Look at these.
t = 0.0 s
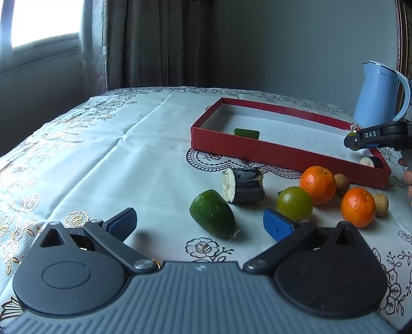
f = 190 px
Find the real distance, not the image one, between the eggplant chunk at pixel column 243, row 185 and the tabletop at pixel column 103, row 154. Approximately 8.1 inches
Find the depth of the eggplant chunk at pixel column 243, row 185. Approximately 6.8 inches
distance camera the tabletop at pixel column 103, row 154 Approximately 10.2 inches
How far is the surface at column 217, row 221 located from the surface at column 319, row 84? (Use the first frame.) Approximately 49.5 inches
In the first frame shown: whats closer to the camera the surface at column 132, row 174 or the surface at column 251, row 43 The surface at column 132, row 174
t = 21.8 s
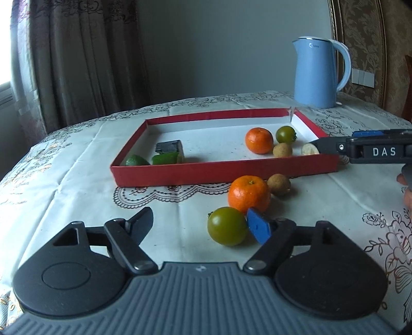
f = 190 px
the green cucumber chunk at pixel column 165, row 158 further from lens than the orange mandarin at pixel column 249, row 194 Yes
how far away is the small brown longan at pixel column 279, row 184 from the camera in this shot Approximately 7.8 inches
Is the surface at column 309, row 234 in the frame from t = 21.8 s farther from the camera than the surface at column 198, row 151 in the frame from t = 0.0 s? No
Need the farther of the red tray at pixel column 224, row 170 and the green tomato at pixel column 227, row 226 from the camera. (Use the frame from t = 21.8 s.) The red tray
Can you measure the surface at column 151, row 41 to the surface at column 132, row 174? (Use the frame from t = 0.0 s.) Approximately 31.7 inches
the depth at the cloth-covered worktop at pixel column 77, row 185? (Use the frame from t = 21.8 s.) Approximately 10.2 inches
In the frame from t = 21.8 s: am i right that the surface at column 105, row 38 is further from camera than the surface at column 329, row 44 Yes
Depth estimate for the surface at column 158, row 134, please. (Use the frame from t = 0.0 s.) Approximately 12.4 inches
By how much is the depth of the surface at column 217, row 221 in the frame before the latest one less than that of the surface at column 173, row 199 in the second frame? 3.1 inches
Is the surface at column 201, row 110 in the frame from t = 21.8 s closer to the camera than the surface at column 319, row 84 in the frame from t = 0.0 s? Yes
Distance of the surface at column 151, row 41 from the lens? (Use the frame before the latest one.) Approximately 29.6 inches
